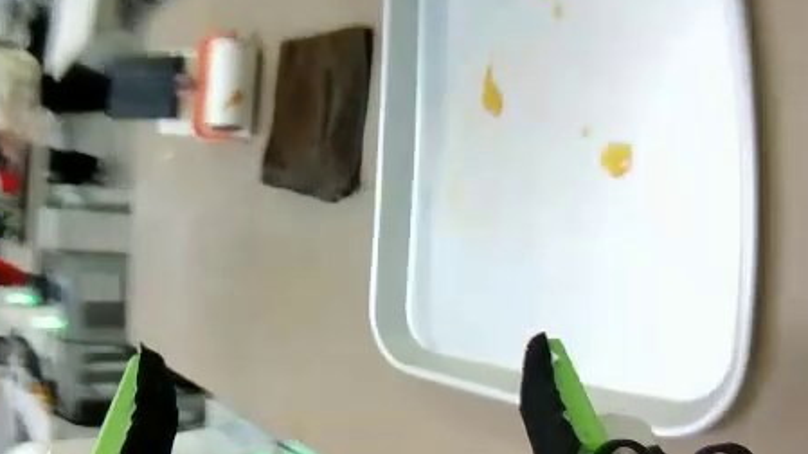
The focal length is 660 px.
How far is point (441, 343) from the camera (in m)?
0.472
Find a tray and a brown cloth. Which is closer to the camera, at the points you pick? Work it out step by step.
Tray: pixel (565, 179), depth ~ 39.5 cm
Brown cloth: pixel (314, 146), depth ~ 63.0 cm
Depths: 39.5 < 63.0
Closer: tray
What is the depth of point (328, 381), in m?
0.599
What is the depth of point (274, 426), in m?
0.674
